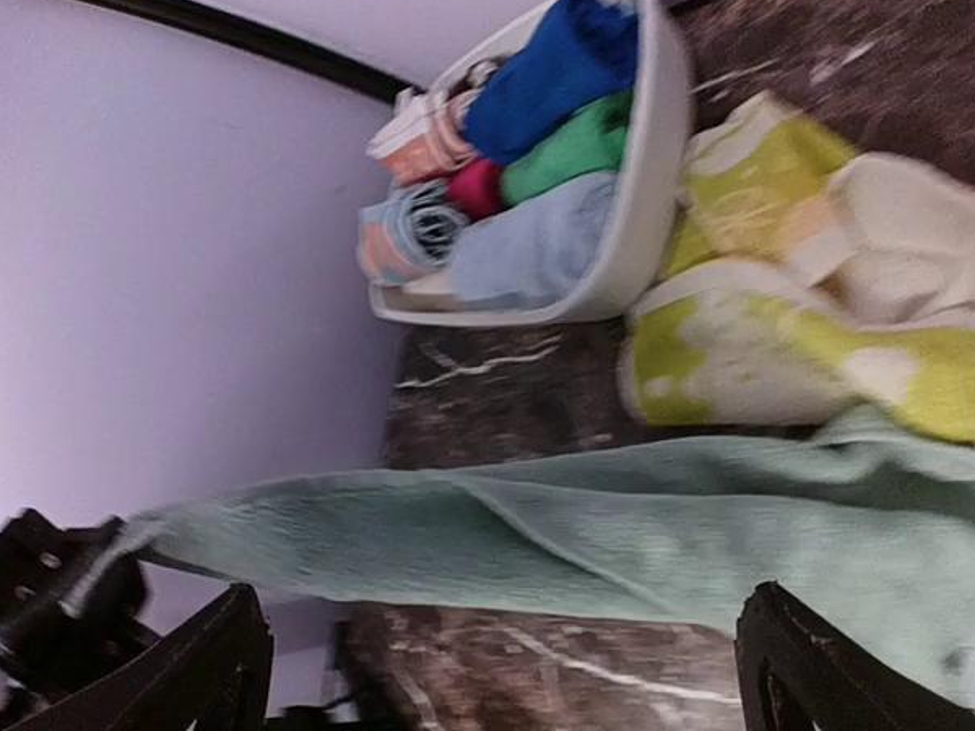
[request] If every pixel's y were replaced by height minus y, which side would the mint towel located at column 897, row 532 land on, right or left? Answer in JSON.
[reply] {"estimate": "right"}
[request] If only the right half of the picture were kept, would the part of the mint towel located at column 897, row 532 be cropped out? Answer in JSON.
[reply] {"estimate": "no"}
